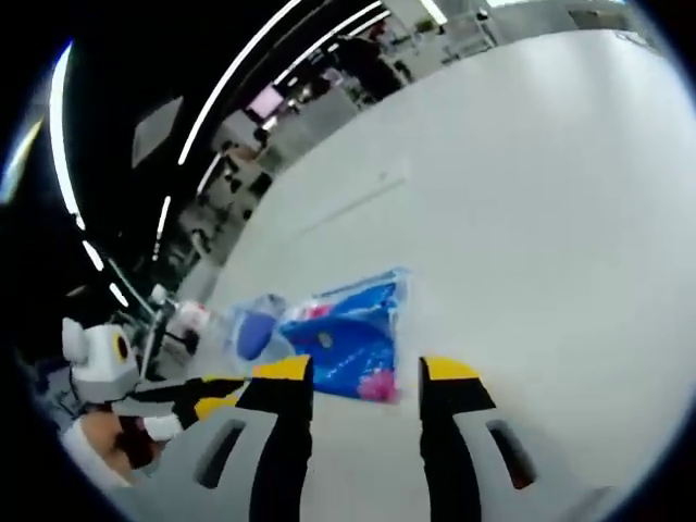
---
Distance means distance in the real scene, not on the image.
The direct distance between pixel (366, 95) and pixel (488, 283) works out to 2.819 m.
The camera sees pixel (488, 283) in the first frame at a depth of 0.146 m.
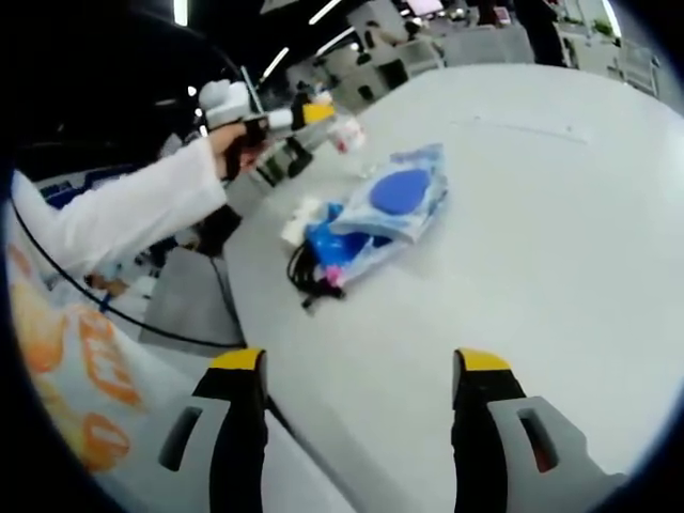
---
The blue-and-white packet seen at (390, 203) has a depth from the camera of 0.277 m.
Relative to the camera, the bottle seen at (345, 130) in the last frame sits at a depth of 0.342 m.
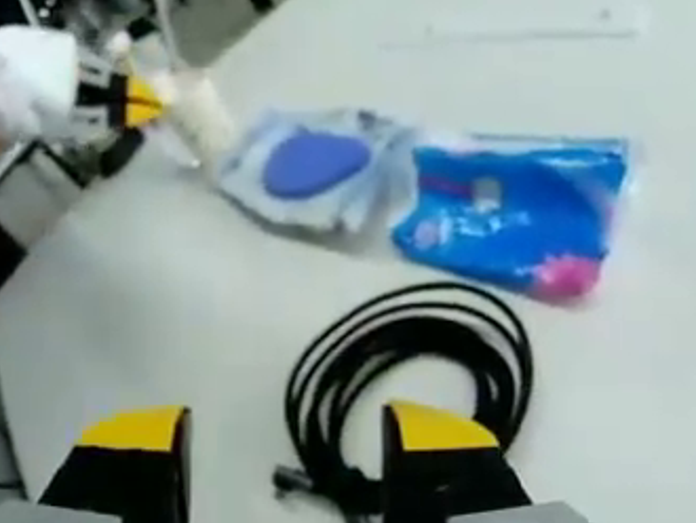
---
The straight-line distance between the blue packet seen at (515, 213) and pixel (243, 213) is 0.232 m.
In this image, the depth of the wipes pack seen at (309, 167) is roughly 0.349 m.
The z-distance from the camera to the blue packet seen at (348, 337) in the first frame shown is 0.181 m.
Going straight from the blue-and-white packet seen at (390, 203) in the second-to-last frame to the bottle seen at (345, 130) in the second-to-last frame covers 0.167 m.
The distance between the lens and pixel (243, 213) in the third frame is 0.375 m.
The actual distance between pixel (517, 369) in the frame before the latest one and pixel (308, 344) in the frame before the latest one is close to 0.225 m.
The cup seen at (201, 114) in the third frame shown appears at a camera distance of 0.392 m.
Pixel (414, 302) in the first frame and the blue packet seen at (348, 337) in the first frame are 0.061 m apart.
